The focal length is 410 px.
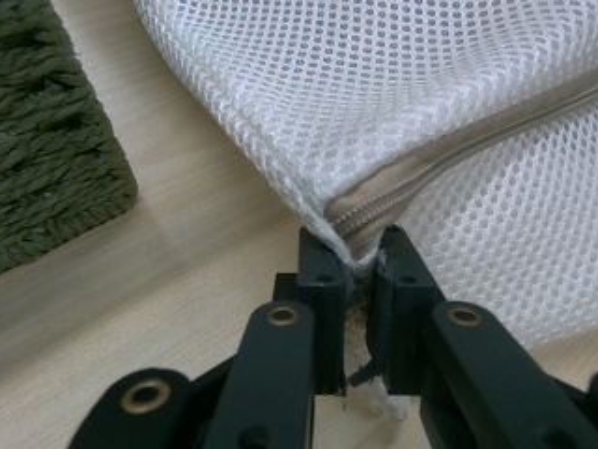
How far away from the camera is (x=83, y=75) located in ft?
0.36

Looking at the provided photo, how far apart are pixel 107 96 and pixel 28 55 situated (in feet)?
0.31

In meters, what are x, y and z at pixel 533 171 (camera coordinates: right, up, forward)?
(0.067, 0.015, 0.113)

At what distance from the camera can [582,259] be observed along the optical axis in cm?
10.7

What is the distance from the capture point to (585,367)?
0.391 ft

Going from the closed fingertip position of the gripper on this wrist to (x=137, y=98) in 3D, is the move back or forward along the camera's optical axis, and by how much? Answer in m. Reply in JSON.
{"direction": "forward", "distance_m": 0.078}

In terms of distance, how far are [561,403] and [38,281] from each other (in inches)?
5.77

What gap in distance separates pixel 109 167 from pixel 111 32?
0.12 meters

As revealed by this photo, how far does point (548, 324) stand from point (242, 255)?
0.319 feet

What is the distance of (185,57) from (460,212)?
96mm

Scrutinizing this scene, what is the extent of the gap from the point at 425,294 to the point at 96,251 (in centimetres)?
11.7

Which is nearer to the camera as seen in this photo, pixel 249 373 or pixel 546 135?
pixel 249 373

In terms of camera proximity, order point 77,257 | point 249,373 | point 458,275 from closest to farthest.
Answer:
point 249,373 → point 458,275 → point 77,257

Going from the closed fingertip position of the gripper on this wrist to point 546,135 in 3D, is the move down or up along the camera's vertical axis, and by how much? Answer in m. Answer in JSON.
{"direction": "up", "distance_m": 0.029}

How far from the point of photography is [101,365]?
12.2 centimetres

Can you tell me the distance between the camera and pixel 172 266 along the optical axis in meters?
0.14

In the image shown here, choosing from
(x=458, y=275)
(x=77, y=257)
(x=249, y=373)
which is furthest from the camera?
(x=77, y=257)

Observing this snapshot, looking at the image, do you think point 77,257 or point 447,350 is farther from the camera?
point 77,257

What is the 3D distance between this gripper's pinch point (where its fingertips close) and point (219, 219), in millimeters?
63

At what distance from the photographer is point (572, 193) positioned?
0.12 meters

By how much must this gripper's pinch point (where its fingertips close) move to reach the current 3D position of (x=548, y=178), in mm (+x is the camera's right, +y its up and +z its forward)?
(58, 15, 3)

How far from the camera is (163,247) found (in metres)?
0.15

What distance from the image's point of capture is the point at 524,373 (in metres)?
0.05

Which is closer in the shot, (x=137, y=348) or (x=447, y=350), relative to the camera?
(x=447, y=350)

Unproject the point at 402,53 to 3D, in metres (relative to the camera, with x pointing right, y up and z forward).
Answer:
(0.034, 0.056, 0.132)

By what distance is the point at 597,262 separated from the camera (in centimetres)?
10.7

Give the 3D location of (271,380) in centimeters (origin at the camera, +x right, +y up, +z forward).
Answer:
(-0.4, -2.1, 5.6)
